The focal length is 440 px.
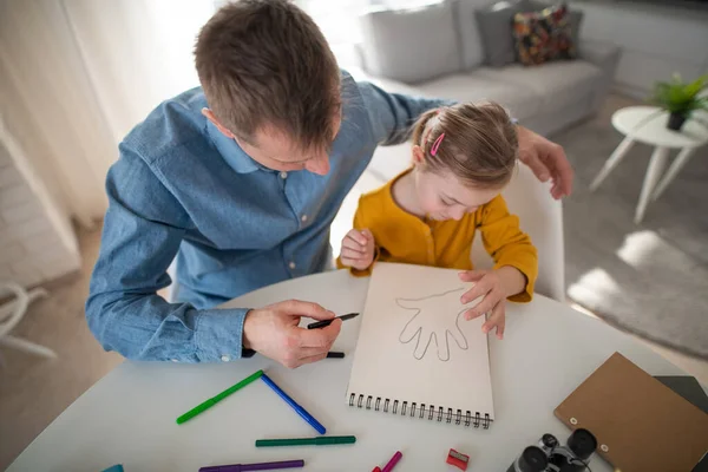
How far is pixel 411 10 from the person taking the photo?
2535 millimetres

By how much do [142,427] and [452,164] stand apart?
0.66 metres

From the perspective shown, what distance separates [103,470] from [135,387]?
0.40 feet

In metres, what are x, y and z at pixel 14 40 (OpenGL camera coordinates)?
(-1.28, 0.74, -1.65)

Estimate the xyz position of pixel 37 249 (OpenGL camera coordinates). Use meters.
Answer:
(-1.29, -0.06, -1.79)

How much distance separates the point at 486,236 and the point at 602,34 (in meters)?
3.43

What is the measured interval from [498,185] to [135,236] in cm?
65

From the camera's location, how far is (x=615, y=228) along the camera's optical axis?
2.15 meters

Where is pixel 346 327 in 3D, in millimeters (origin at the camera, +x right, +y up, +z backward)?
(-13, -158, -755)

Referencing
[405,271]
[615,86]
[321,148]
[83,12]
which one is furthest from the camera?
[615,86]

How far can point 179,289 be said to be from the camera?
108 cm

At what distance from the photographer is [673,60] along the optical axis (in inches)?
125

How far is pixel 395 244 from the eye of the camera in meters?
0.99

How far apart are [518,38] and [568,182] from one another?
2.23m

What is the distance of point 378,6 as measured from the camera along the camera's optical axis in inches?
105

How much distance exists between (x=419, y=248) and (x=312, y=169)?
1.28ft

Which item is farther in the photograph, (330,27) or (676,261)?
(330,27)

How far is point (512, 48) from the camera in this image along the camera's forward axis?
9.34 feet

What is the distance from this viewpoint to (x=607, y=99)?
3381 millimetres

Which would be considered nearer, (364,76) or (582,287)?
(582,287)

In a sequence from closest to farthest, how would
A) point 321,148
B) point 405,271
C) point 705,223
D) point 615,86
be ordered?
point 321,148, point 405,271, point 705,223, point 615,86

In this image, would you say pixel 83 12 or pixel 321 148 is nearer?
pixel 321 148

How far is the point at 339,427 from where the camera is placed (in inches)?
24.5
